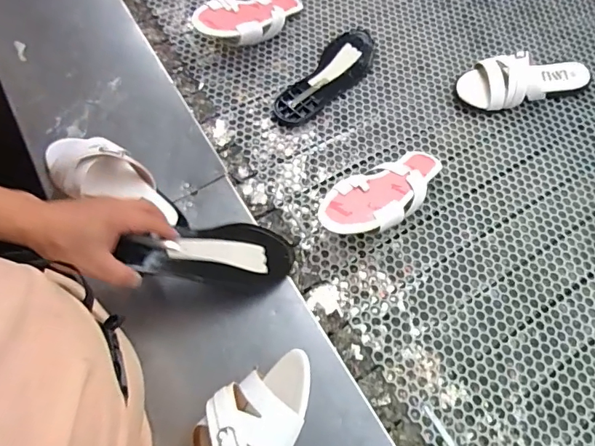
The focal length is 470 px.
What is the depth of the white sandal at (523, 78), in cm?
79.8
